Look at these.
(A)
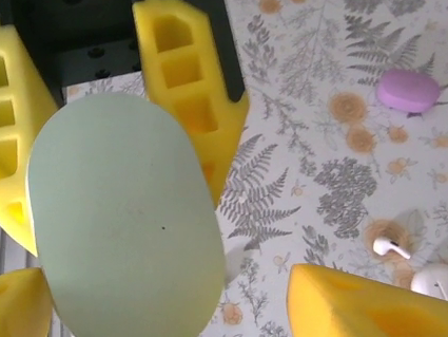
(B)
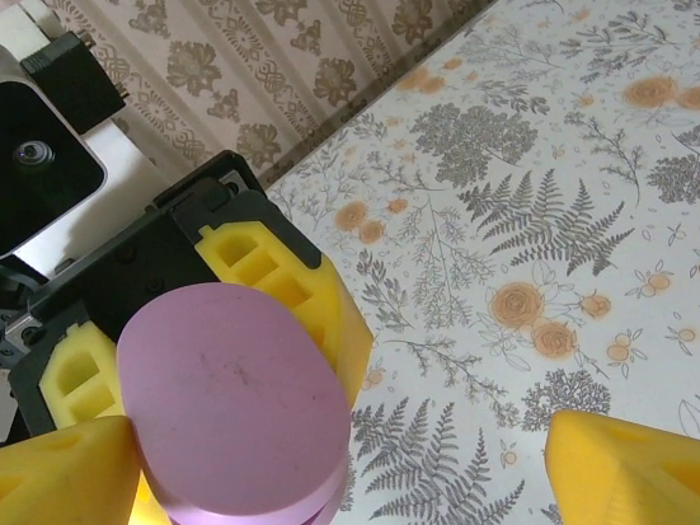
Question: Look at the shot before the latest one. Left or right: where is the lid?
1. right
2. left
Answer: 2

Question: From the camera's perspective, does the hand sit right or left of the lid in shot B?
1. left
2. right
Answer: 2

